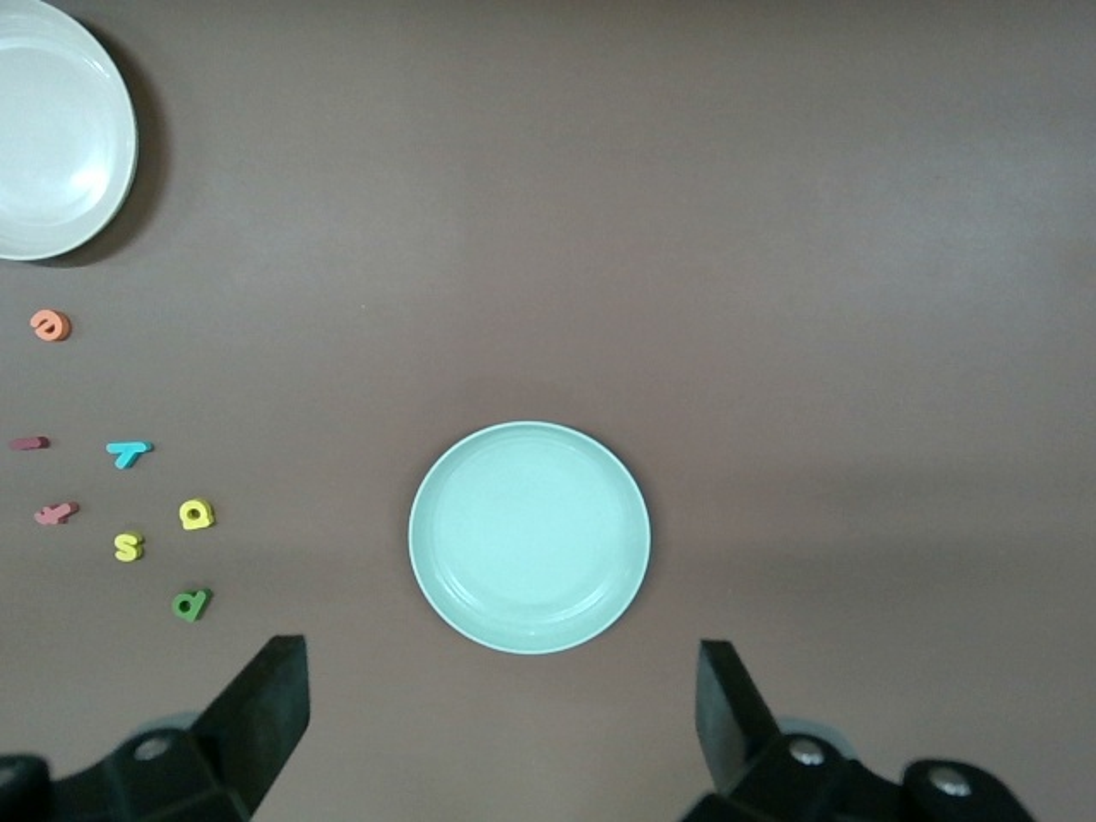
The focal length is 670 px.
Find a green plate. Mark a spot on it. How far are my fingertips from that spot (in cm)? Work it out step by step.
Where the fingertips would meet: at (508, 655), depth ≈ 16.4 cm
Green plate: at (530, 536), depth ≈ 56.3 cm
Ahead = object depth - fingertip depth = 56.3 - 16.4 = 39.9 cm
Right of the fingertips ≈ -0.8 cm
Down from the fingertips ≈ 4.5 cm
Total distance = √(ahead² + right² + down²) = √(39.9² + (-0.8)² + 4.5²) = 40.2 cm
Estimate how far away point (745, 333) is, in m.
0.54
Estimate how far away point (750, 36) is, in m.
0.51
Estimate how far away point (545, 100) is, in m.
0.52
